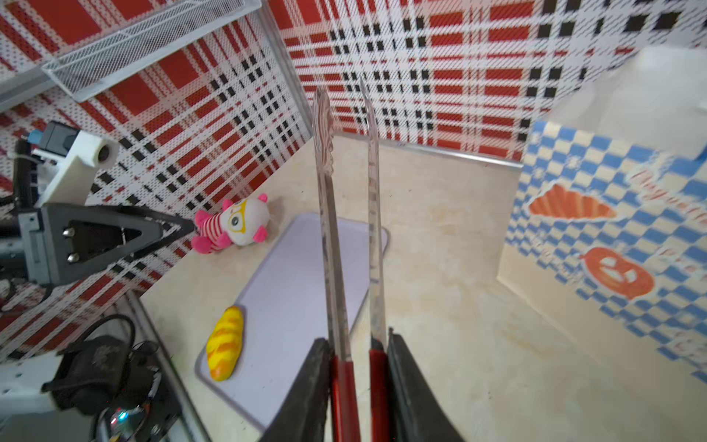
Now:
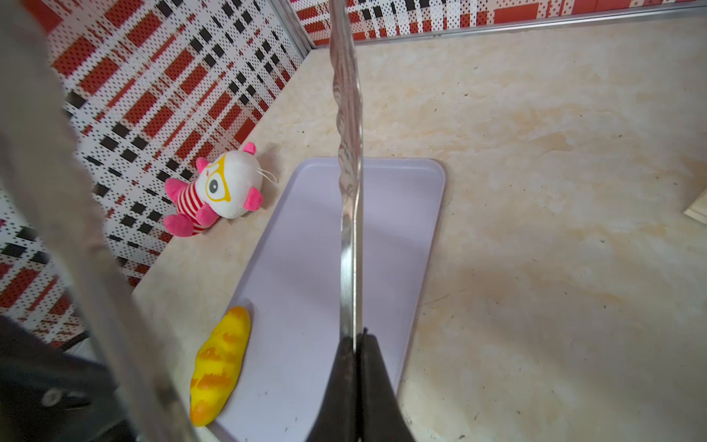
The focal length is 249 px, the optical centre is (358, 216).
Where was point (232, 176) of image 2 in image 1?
[249, 216]
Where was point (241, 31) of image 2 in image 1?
[269, 114]
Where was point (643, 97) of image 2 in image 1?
[495, 213]
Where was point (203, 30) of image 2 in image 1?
[244, 111]
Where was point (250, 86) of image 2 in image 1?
[267, 150]
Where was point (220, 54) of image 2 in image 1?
[252, 127]
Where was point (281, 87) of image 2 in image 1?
[291, 154]
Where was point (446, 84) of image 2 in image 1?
[400, 180]
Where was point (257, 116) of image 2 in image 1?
[269, 172]
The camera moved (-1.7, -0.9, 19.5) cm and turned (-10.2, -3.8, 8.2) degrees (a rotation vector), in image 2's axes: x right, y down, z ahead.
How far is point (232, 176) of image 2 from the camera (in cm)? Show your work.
Match in image 1: (249, 216)
Lens distortion: small
With the camera's turn undone = (249, 216) rotated by (10.2, 3.8, -8.2) degrees = (265, 186)
Disparity in x = 265 - 232 = 33 px
Pixels from centre = 265 - 358 = -93 px
Depth = (focal length × move right - pixels from centre × move ahead) / disparity = (249 × (-1.7) - (-93) × 19.5) / 33 = (-423.3 - (-1813.5)) / 33 = 1390.2 / 33 = 42.1 cm
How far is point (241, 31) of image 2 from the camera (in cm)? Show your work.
Match in image 1: (269, 114)
Lens distortion: small, but non-square pixels can throw off triangulation
Depth ≈ 59.1 cm
